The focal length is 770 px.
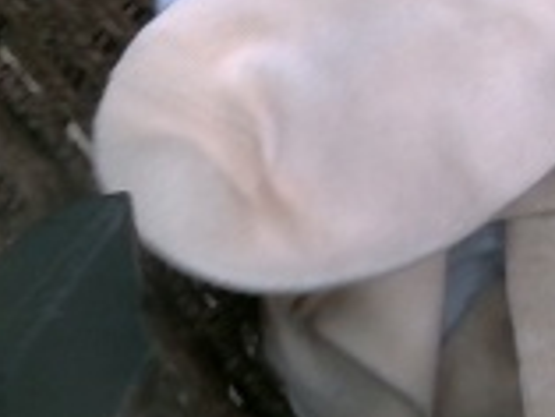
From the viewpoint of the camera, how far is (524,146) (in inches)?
5.26

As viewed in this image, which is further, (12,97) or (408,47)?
(12,97)

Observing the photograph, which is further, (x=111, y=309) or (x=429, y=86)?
(x=429, y=86)

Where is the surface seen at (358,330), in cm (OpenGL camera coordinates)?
(1.6, -2.4, -15.0)

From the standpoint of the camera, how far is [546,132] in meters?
0.13

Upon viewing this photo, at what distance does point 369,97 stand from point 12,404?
8.1cm

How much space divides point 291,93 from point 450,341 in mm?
71

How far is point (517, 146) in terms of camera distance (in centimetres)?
13.4

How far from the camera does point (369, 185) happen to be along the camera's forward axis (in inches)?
5.17

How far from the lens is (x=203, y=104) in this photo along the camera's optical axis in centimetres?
13.2

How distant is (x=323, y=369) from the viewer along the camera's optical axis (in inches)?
6.16

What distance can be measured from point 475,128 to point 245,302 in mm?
78

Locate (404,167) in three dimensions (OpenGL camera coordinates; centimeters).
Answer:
(2.3, 0.7, -13.4)

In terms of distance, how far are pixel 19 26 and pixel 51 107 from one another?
2.3 centimetres

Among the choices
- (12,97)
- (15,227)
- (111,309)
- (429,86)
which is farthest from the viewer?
(12,97)

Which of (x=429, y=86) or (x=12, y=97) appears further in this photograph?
(x=12, y=97)

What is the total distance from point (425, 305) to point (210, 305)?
5.9 centimetres

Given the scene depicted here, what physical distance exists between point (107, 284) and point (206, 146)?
1.83 inches

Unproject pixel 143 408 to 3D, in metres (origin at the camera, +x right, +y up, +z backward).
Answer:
(-0.023, -0.035, -0.140)

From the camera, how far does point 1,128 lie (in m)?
0.16

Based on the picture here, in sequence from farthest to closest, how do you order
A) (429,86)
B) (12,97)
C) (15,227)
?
1. (12,97)
2. (15,227)
3. (429,86)

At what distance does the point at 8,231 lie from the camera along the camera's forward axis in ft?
0.48

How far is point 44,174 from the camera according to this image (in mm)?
167
